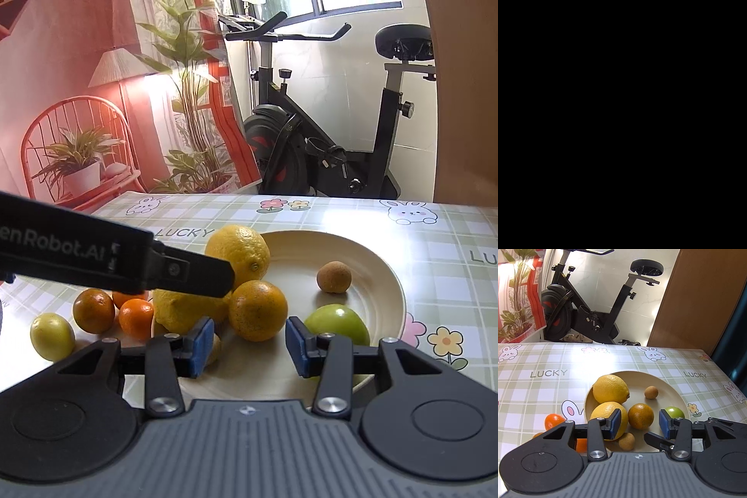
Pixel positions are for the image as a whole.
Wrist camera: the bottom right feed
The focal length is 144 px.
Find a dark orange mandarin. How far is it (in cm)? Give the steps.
Position in the image: (640, 416)
Edge pixels: (641, 403), (641, 430)
Size in the image = 430 - 403 = 27 px
Actual size ~ 4.3 cm
Distance from the camera = focal length * actual size / size in the image = 144 * 4.3 / 27 = 22.9 cm
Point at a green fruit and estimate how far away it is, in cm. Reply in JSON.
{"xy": [675, 412], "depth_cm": 22.8}
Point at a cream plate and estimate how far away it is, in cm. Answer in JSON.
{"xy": [668, 395], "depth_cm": 29.9}
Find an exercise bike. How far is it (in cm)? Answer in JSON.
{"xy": [581, 312], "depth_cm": 71.7}
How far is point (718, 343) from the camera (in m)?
0.58
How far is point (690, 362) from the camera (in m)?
0.47
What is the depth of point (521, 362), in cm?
26.8
